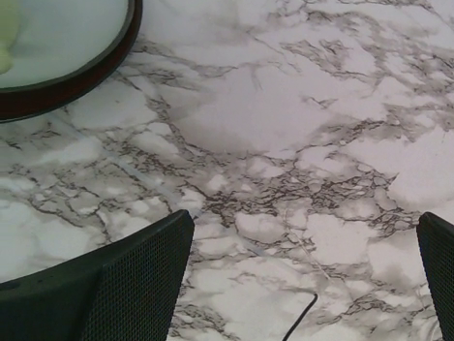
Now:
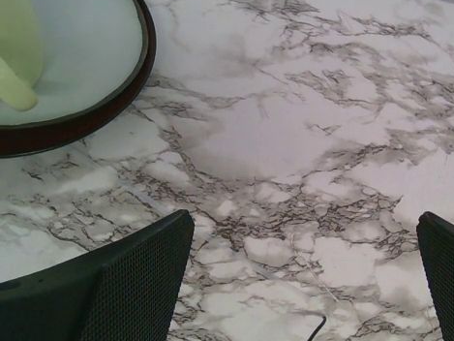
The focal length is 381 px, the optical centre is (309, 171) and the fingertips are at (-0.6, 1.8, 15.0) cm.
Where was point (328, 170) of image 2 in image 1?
[323, 146]
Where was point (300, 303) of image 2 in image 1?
[291, 281]
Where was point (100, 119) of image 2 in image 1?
[82, 86]
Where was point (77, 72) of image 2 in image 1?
[57, 34]
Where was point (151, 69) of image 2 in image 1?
[137, 33]
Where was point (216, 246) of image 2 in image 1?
[206, 221]
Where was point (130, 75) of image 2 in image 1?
[114, 39]
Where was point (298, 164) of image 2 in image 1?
[292, 138]
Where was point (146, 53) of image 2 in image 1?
[132, 16]
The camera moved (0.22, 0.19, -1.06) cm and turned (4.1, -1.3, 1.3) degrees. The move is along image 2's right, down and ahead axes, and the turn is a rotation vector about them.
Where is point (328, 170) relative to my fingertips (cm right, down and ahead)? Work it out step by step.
Match in image 1: (323, 146)
Lens distortion: small
Without the rotation = (323, 146) rotated by (-4.1, 1.3, -1.3) degrees = (331, 173)
Parallax in x = 331 − 328 = 3 px, too small to triangulate
Depth by eye ≈ 34.9 cm
Right of the camera = (x − centre x) × depth ÷ focal length = (328 − 309) × 34.9 ÷ 381 = 1.7 cm
Down from the camera = (y − centre y) × depth ÷ focal length = (170 − 171) × 34.9 ÷ 381 = -0.1 cm
Offset = (right, down, depth) − fingertips = (1.7, -0.1, 34.9) − (-0.6, 1.8, 15.0) = (2.3, -1.9, 19.9) cm
Would closing now pinch that exact spot? no
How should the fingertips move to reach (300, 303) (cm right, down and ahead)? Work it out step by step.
Match in image 1: (291, 281)
Lens distortion: small
Without the rotation = (291, 281) rotated by (-4.1, 1.3, -1.3) degrees = (302, 311)
Parallax in y = 311 − 303 = 8 px, too small to triangulate
Depth by eye ≈ 29.8 cm
Right of the camera = (x − centre x) × depth ÷ focal length = (300 − 309) × 29.8 ÷ 381 = -0.7 cm
Down from the camera = (y − centre y) × depth ÷ focal length = (303 − 171) × 29.8 ÷ 381 = 10.3 cm
Offset = (right, down, depth) − fingertips = (-0.7, 10.3, 29.8) − (-0.6, 1.8, 15.0) = (-0.1, 8.5, 14.8) cm
Would closing now pinch that exact spot? no
